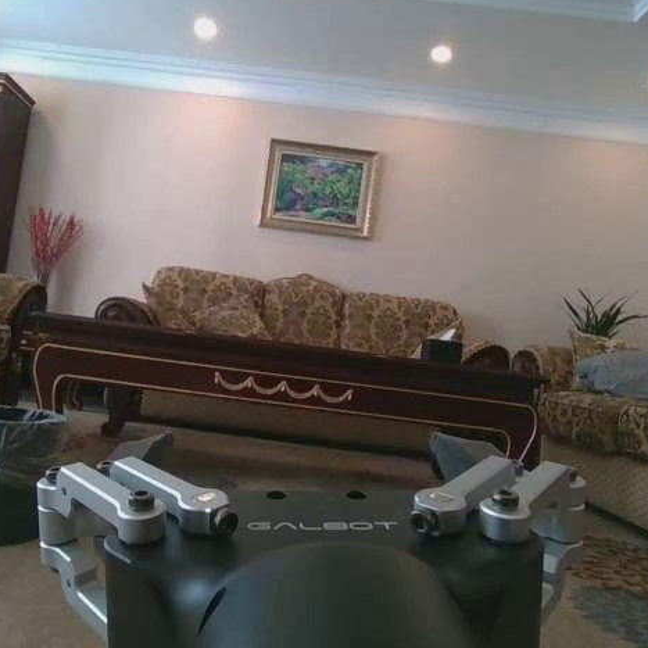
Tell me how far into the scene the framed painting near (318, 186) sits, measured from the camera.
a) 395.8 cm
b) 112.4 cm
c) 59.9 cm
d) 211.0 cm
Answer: a
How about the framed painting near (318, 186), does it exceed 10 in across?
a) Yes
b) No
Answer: a
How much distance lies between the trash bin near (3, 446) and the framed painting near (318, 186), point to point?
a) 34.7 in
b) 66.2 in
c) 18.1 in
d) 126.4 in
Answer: d
